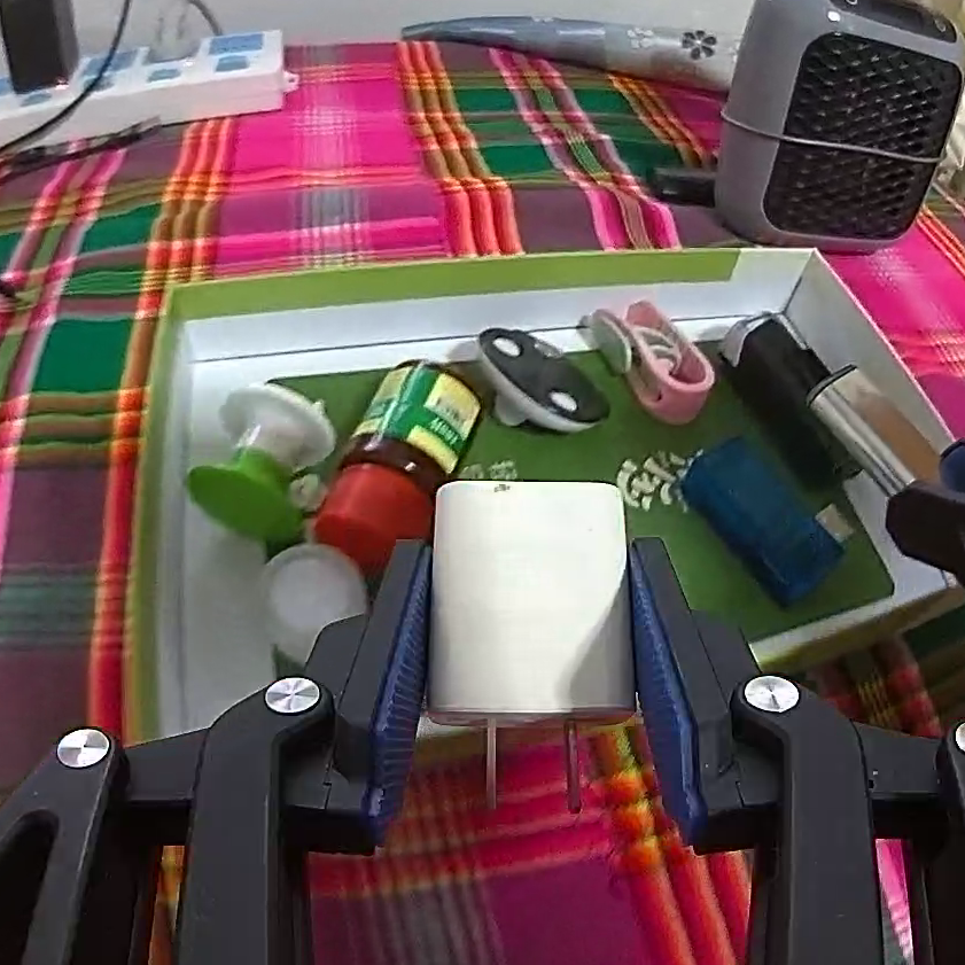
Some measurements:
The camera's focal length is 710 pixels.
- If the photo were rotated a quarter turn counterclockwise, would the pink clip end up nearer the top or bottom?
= top
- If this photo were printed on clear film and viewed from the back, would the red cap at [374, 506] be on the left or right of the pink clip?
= right
